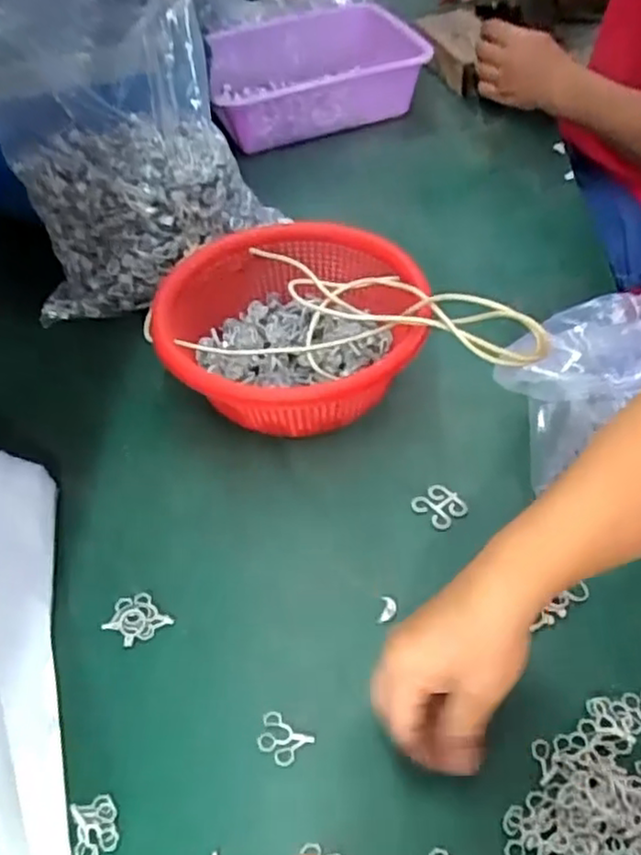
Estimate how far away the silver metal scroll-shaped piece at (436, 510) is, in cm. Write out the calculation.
Opposite edges: (420, 516), (454, 491)
Real size ≈ 3.3 cm
Size in the image = √((454 − 420)² + (516 − 491)²) = 42 px
Focal length ≈ 670 px
Depth = focal length × real size ÷ size in the image = 670 × 3.3 ÷ 42 = 52.6 cm
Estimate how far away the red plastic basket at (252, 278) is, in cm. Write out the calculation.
Opposite edges: (149, 329), (428, 330)
Real size ≈ 24.9 cm
Size in the image = √((428 − 149)² + (330 − 329)²) = 279 px
Depth = focal length × real size ÷ size in the image = 670 × 24.9 ÷ 279 = 59.8 cm
